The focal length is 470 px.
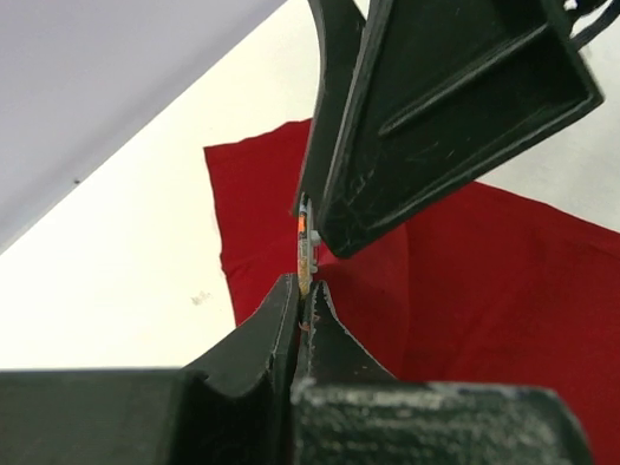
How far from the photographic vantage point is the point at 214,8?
0.682m

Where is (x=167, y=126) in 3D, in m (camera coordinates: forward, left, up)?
(0.627, 0.191, 0.142)

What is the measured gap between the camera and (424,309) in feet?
1.343

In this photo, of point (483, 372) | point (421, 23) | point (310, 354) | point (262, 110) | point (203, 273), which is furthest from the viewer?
point (262, 110)

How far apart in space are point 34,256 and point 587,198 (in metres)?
0.602

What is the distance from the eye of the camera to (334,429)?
31 mm

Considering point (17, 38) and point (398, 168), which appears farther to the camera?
point (17, 38)

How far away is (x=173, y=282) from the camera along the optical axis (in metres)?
0.485

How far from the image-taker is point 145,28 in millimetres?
617

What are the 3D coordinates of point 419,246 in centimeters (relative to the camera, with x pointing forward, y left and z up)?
(44.5, -10.6, -1.3)

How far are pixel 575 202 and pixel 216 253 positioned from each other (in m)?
0.361

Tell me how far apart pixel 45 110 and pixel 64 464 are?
2.096ft

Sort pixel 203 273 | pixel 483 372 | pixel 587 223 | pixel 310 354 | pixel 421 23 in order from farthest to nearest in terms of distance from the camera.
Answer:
pixel 203 273 → pixel 587 223 → pixel 483 372 → pixel 421 23 → pixel 310 354

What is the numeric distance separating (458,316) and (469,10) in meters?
0.311

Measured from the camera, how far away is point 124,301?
48.5 centimetres

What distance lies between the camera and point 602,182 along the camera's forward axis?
1.449 feet

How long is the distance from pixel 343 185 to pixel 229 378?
0.087m

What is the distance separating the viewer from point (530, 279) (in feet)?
1.320

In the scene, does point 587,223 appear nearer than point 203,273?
Yes

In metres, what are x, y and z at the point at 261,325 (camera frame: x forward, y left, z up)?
(0.100, 0.010, -0.020)

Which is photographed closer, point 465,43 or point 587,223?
point 465,43

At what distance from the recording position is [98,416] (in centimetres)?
3.1

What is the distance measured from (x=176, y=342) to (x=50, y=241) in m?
0.233
